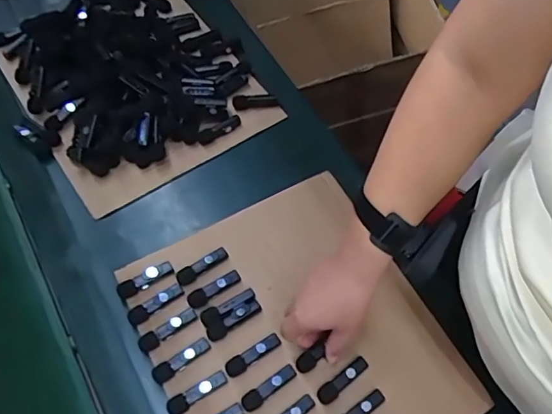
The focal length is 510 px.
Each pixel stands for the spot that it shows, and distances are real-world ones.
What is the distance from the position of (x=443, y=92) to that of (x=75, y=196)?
498mm

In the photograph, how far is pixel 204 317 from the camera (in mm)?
584

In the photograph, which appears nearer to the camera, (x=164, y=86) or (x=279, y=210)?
(x=279, y=210)

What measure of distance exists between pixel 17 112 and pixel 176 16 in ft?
0.918

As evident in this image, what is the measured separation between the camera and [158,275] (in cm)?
61.3

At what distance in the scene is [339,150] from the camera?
0.701m

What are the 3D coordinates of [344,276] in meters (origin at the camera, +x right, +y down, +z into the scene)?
(0.067, 0.067, 0.489)

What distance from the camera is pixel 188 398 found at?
0.543 meters

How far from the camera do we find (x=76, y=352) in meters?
0.594

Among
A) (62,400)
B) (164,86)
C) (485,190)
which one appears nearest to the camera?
(485,190)

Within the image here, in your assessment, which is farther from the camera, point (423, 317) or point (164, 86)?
point (164, 86)

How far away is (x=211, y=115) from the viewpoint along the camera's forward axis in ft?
2.366

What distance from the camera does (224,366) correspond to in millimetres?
559

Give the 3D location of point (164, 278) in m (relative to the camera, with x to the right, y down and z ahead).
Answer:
(-0.128, 0.083, 0.613)

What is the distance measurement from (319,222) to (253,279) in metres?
0.113

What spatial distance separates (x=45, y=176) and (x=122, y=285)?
211 mm

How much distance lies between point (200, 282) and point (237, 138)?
217 mm

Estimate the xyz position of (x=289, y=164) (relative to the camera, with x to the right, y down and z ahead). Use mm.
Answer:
(20, -58, 698)

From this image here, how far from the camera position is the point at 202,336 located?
575 millimetres

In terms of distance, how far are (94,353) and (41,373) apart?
5.4 centimetres

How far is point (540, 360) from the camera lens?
37.7 centimetres

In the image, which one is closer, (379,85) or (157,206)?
(157,206)

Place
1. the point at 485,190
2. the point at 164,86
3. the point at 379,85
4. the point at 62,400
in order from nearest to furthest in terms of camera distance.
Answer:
the point at 485,190 < the point at 62,400 < the point at 164,86 < the point at 379,85
